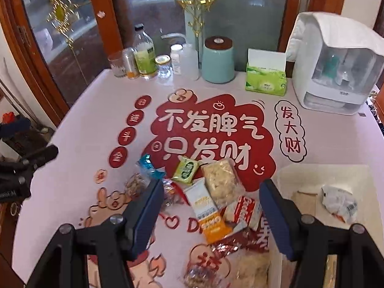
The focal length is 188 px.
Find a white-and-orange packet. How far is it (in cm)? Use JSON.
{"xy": [207, 210], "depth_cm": 33.1}
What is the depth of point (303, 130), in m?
0.48
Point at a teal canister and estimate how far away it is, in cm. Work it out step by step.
Location: (218, 61)
Endpoints: (201, 59), (234, 59)
Span in the image = 234 - 201 = 33 px
True span ≈ 10.0 cm
Distance = focal length * true span / span in the image = 188 * 10.0 / 33 = 57.0 cm
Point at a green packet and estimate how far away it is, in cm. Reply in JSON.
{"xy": [185, 170], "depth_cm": 39.3}
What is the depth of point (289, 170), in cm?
33.2
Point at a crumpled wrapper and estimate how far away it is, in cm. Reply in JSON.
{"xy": [339, 201], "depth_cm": 29.1}
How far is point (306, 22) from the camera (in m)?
0.41
